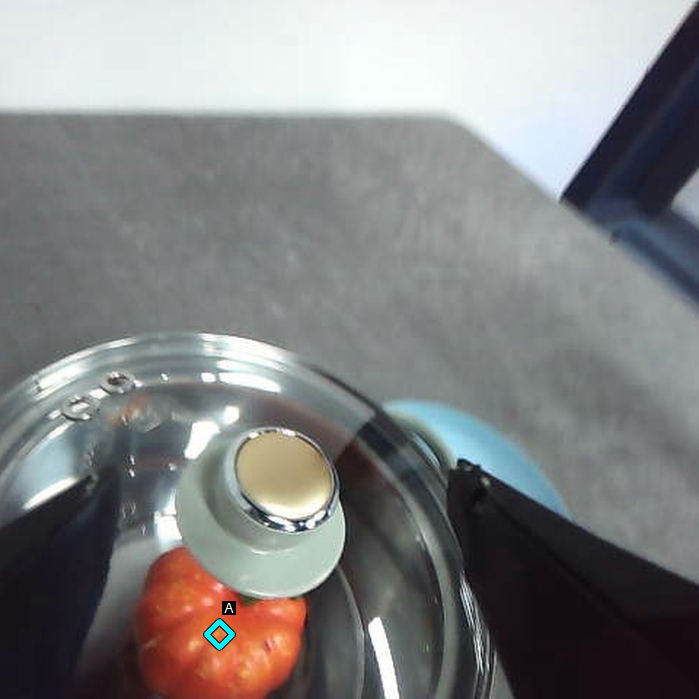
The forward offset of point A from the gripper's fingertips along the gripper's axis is 118 mm.
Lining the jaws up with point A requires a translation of 30 mm left and 151 mm down.
